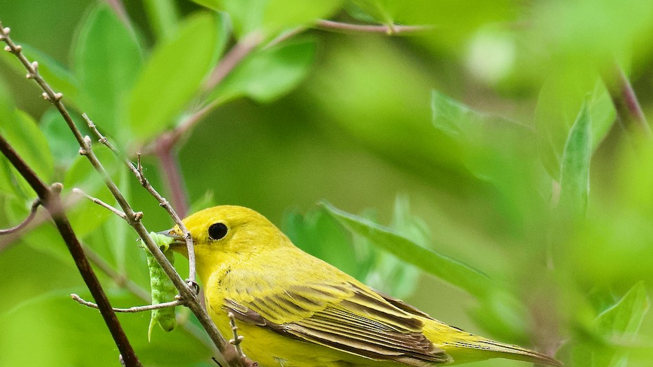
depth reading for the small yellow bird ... 15 inches
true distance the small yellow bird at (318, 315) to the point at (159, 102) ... 5 inches
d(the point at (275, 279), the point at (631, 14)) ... 9 inches
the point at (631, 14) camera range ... 7 inches
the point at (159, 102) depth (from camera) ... 10 inches
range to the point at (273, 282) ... 16 inches
